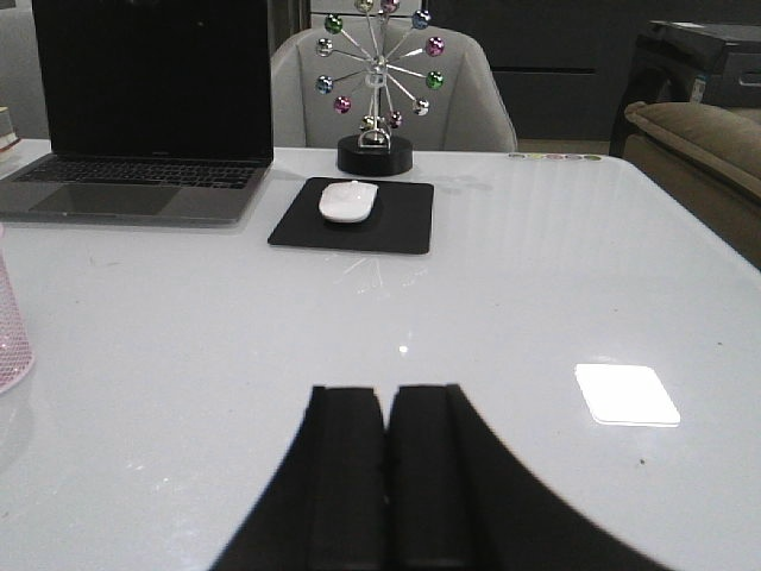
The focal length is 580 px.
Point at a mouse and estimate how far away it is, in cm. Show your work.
Pixel: (347, 200)
Edge pixels: (319, 199), (374, 204)
Apparent size = √((374 − 319)² + (204 − 199)²) = 55 px
True size ≈ 6.0 cm
Distance = focal length × true size / apparent size = 580 × 6.0 / 55 = 63.3 cm
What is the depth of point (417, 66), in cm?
100.8
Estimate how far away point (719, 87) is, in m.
1.65
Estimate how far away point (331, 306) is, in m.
0.49
